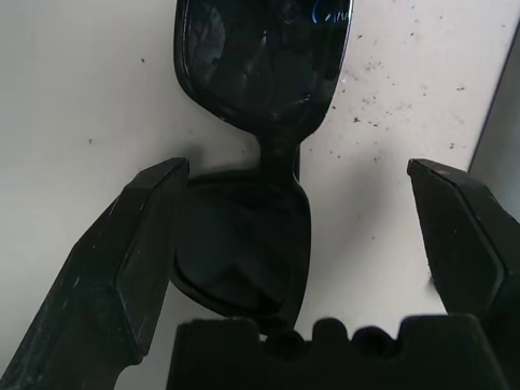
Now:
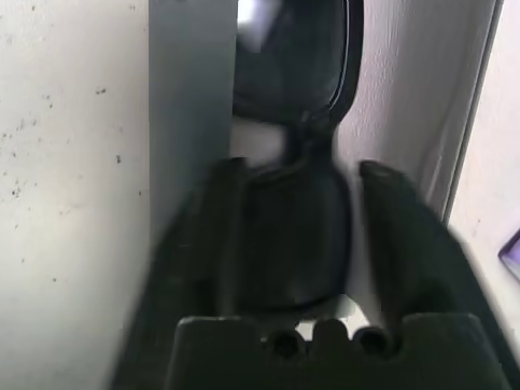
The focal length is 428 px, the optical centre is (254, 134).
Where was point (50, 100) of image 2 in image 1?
[426, 89]
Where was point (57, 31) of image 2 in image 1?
[449, 37]
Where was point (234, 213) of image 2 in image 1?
on the gripper
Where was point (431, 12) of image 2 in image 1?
out of view
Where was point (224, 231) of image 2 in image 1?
on the gripper
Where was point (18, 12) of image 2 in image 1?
[430, 19]
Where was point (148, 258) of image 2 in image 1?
hidden
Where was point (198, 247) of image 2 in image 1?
on the gripper
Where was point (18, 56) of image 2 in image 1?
[418, 52]
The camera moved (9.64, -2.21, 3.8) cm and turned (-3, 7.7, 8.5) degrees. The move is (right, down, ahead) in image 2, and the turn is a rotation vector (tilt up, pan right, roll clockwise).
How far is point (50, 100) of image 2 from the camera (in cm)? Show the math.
In image 1: (426, 89)
Lens distortion: small
With the camera's turn undone = (426, 89) rotated by (3, -7.7, -8.5) degrees = (354, 49)
Shift in x = 354 − 50 = 304 px
Pixels from centre = 354 − 254 = 100 px
Depth = (focal length × move right − pixels from centre × move ahead) / shift = (428 × 9.64 − 100 × 3.8) / 304 = (4125.92 − 380) / 304 = 3745.92 / 304 = 12.3 cm
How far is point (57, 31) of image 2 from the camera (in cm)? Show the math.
In image 1: (449, 37)
Lens distortion: small
With the camera's turn undone = (449, 37) rotated by (3, -7.7, -8.5) degrees = (368, -4)
Shift in x = 368 − 57 = 311 px
Pixels from centre = 368 − 254 = 114 px
Depth = (focal length × move right − pixels from centre × move ahead) / shift = (428 × 9.64 − 114 × 3.8) / 311 = (4125.92 − 433.2) / 311 = 3692.72 / 311 = 11.9 cm
